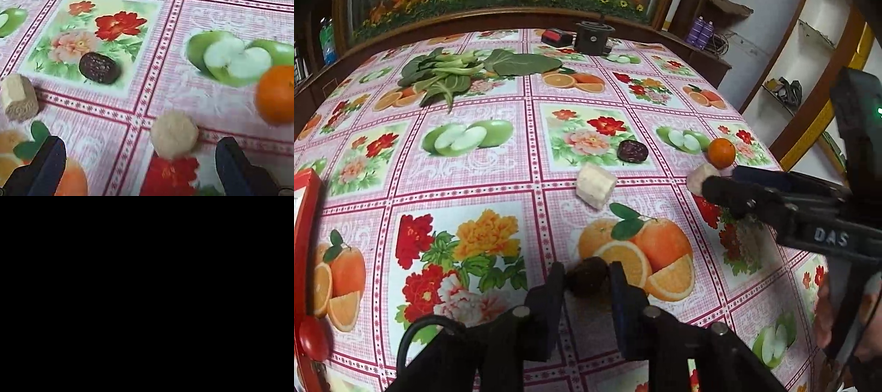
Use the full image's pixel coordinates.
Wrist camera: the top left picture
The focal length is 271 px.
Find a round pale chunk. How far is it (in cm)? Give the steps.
Location: (174, 134)
Edge pixels: (163, 112), (184, 156)
Span in pixels = √((184 - 163)² + (156 - 112)²) = 49 px
Actual span ≈ 2.5 cm
Depth = focal length × actual span / span in pixels = 271 × 2.5 / 49 = 13.8 cm
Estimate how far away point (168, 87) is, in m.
0.18
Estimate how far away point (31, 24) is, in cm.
23.9
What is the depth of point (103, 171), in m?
0.15
